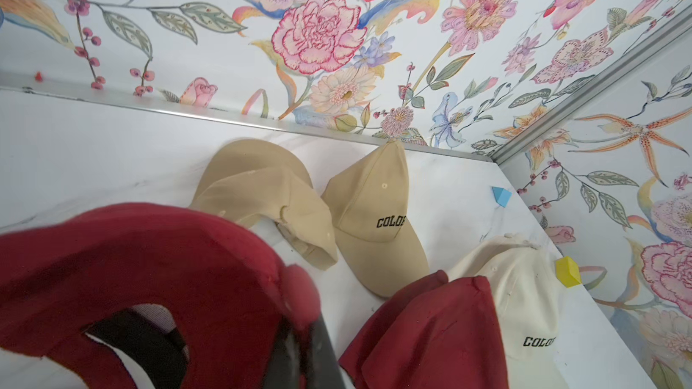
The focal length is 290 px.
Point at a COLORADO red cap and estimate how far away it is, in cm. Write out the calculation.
Location: (433, 366)
Endpoints: (361, 367), (502, 347)
Apparent size = √((502 − 361)² + (367 − 347)²) = 142 px
True size ≈ 13.8 cm
Depth = focal length × true size ÷ apparent size = 290 × 13.8 ÷ 142 = 28.2 cm
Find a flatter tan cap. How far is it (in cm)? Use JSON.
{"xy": [256, 180], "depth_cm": 30.7}
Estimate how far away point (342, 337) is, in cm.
35.2
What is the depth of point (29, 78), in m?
0.387
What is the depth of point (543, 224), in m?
0.822
